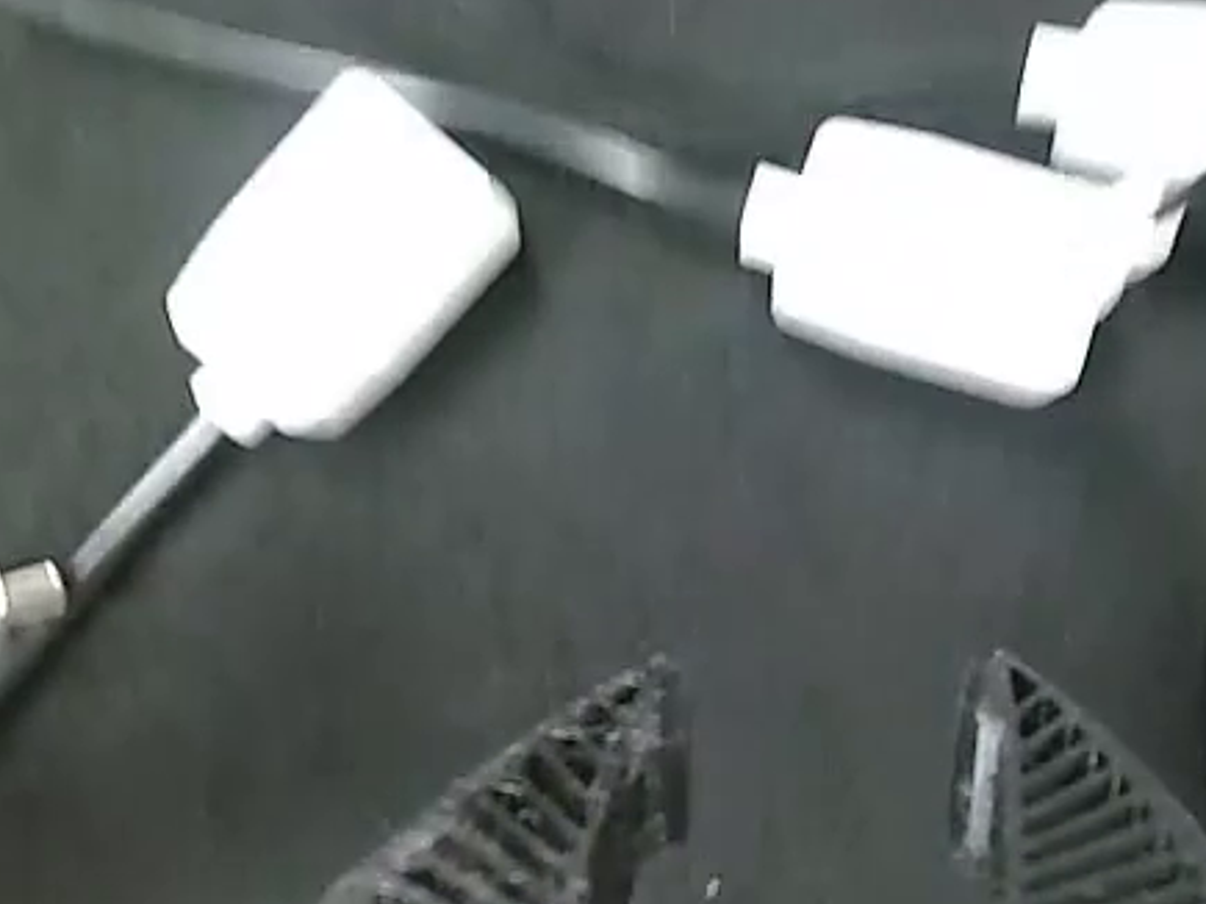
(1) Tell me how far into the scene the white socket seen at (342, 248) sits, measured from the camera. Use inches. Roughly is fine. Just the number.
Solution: 7
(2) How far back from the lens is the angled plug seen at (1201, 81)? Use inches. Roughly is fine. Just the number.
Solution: 7
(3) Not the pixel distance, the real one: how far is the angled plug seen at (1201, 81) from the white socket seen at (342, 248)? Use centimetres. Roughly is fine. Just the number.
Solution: 13
